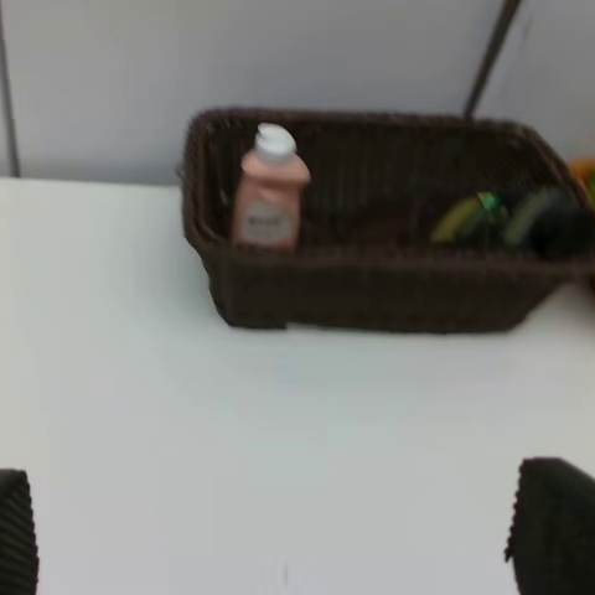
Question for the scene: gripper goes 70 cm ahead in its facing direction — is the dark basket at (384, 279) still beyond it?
no

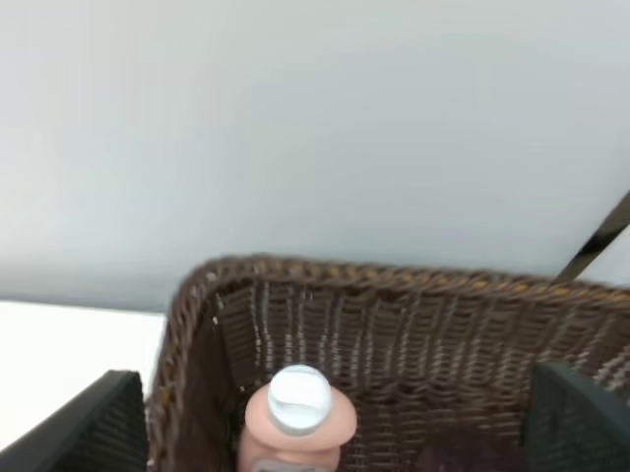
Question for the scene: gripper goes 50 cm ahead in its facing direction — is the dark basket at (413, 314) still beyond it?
no

